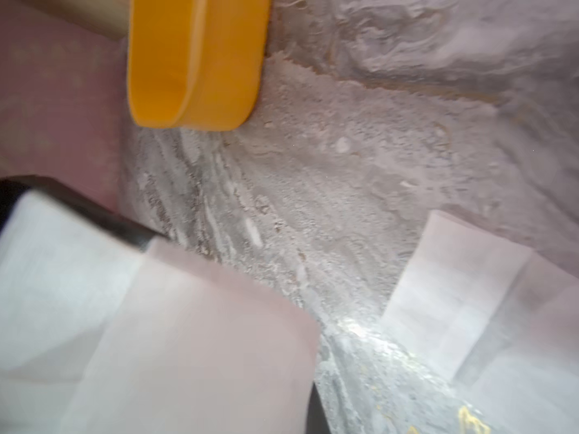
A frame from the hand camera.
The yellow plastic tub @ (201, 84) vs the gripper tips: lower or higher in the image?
higher
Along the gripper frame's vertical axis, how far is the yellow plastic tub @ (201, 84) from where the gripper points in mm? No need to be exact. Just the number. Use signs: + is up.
93
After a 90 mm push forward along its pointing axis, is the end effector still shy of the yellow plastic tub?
yep
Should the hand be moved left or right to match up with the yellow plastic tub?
left
